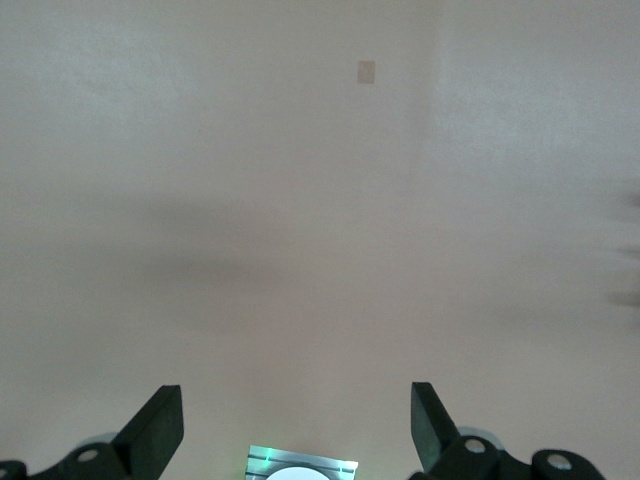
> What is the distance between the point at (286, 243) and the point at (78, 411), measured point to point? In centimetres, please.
around 49.5 centimetres
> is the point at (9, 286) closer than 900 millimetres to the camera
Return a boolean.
true
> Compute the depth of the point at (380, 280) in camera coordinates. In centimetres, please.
around 60.7 centimetres
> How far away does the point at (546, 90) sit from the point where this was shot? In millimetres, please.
around 533 millimetres
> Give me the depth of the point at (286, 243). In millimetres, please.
around 600 millimetres
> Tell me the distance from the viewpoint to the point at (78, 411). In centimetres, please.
around 68.9 centimetres
